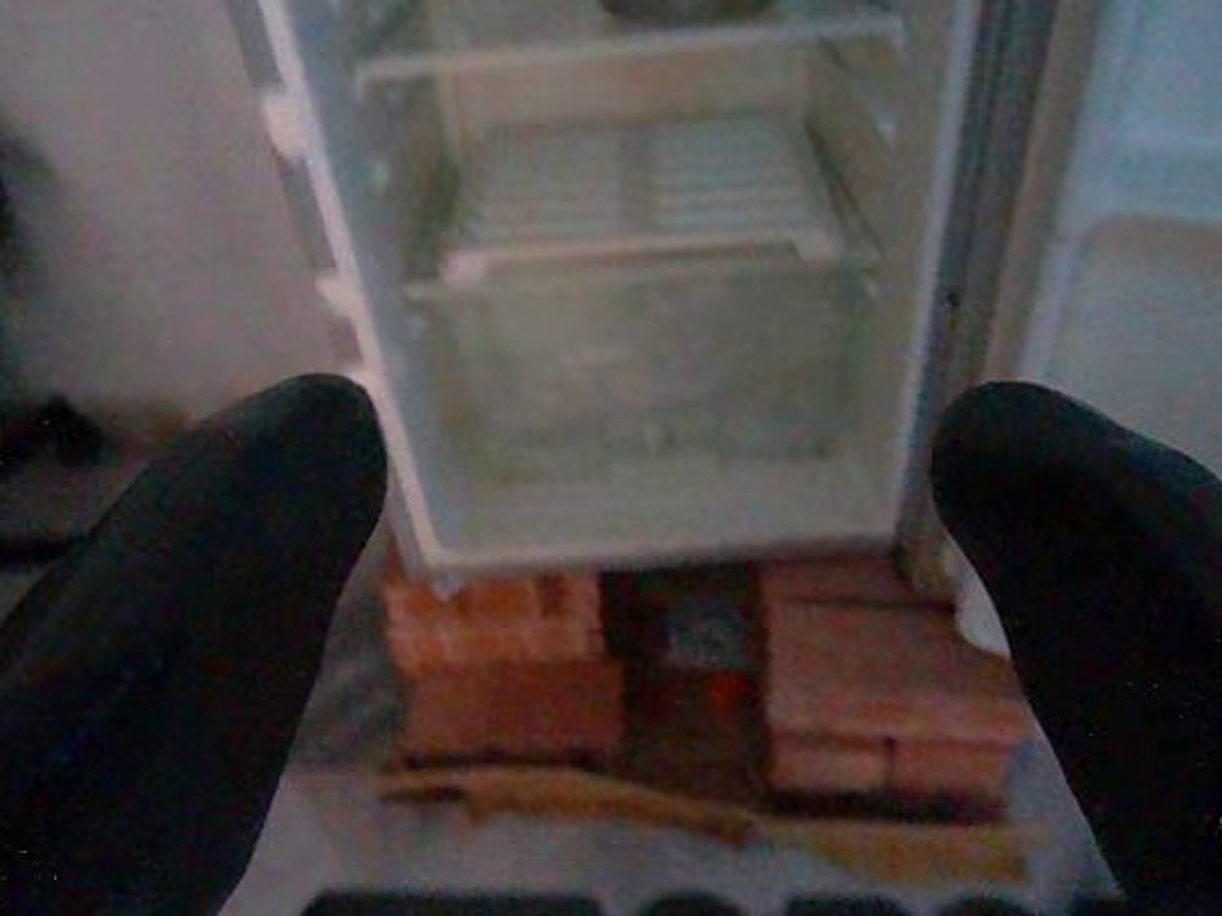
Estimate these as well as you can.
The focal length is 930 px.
### With the fridge at pixel (x=665, y=280) as the reference, is the brick at pixel (x=464, y=714) to its left or right in the image?
A) left B) right
A)

### Does the brick at pixel (x=464, y=714) have a width smaller than 3 cm?
A) Yes B) No
B)

### Moving the brick at pixel (x=464, y=714) toward the fridge at pixel (x=665, y=280): up or down, as seen in the picture?
A) down B) up
B)

